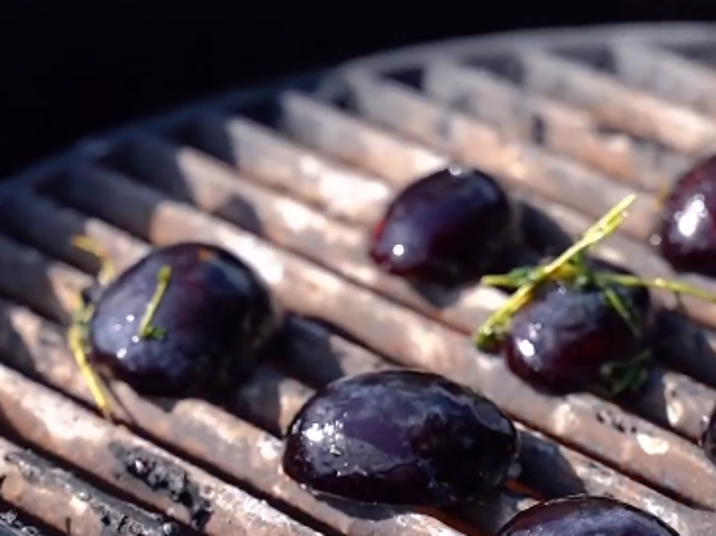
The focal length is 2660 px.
Physically, the dark purple plum located at x=400, y=441 is about 1.8in in length.
The distance from the camera to the dark purple plum located at x=400, y=441 comes out to 20.9in.
